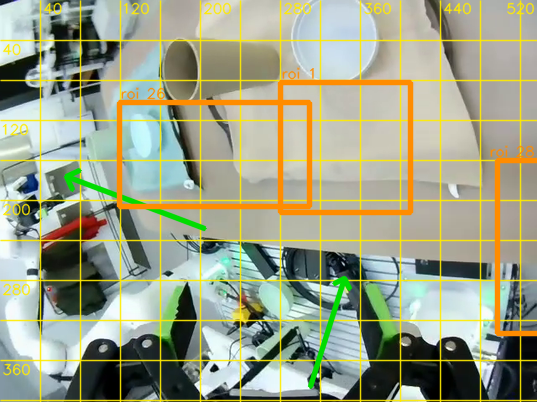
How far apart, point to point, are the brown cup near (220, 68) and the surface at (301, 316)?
Approximately 74.2 centimeters.
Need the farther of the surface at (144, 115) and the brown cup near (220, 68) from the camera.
The surface at (144, 115).
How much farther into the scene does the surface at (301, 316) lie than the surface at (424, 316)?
Approximately 37.4 centimeters.
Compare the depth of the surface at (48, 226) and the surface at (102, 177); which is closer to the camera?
The surface at (48, 226).
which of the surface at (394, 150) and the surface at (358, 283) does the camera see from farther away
The surface at (358, 283).
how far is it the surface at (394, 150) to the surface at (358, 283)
Approximately 38.2 centimeters.
